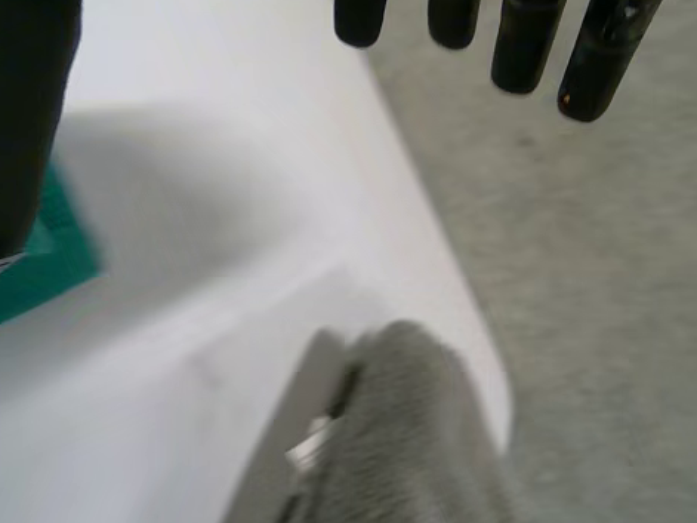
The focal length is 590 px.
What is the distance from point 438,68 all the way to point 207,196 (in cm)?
34.4

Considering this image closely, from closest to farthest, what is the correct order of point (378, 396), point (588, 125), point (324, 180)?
point (378, 396)
point (324, 180)
point (588, 125)

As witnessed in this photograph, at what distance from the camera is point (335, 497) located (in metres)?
0.214

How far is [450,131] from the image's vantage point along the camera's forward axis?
1.821 ft

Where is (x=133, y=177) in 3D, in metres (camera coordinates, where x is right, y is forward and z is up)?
(-0.086, 0.233, 0.034)

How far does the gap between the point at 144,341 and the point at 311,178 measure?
7.27 inches

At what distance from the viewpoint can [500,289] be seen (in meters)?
0.589

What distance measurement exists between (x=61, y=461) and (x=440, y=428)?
0.495 feet

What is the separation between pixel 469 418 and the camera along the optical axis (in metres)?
0.296

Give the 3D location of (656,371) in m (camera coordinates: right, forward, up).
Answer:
(0.294, 0.561, -0.105)

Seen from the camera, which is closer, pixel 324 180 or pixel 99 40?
pixel 99 40

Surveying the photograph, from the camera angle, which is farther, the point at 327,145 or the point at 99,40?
the point at 327,145

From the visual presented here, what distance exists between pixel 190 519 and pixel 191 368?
0.054m

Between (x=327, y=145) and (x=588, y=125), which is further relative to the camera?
(x=588, y=125)

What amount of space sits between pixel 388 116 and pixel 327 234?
0.243m

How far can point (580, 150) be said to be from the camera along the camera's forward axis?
0.521m

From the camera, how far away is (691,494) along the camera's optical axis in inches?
23.12

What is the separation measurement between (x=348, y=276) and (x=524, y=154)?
259 millimetres

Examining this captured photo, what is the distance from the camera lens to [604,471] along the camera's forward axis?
2.011 feet

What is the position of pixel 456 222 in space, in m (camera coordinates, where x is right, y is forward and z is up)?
(0.107, 0.583, 0.038)

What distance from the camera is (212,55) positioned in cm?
31.6

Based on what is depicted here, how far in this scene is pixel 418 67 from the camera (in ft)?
1.794

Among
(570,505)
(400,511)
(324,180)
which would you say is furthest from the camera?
(570,505)
